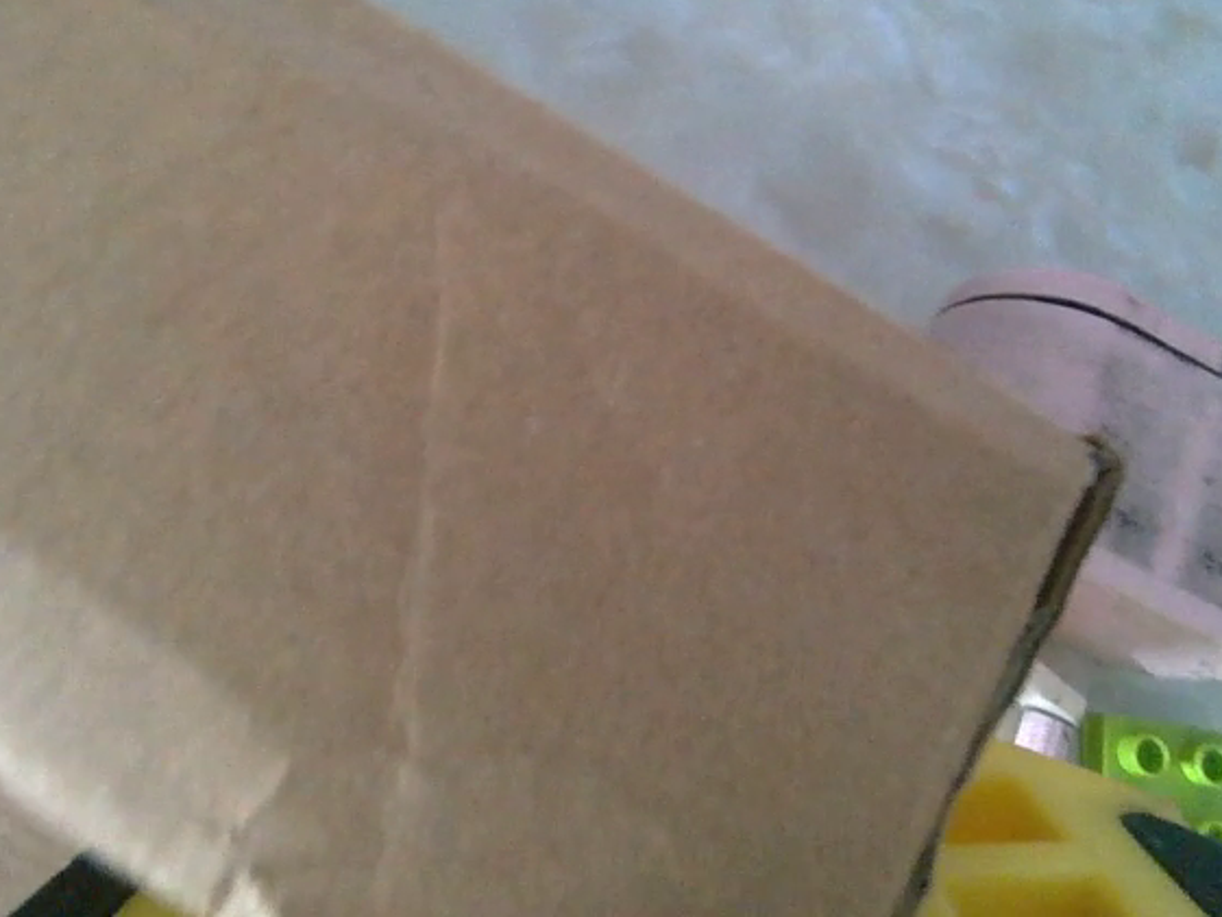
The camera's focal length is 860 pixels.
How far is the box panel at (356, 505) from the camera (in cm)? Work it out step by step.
Actual span ≈ 4.8 cm
Opposite edges: (135, 874), (578, 135)
Apparent span = √((578 − 135)² + (874 − 135)²) = 862 px
Depth = focal length × actual span ÷ apparent span = 860 × 4.8 ÷ 862 = 4.8 cm
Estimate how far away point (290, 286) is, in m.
0.05
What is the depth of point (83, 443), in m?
0.04
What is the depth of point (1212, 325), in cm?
24.2
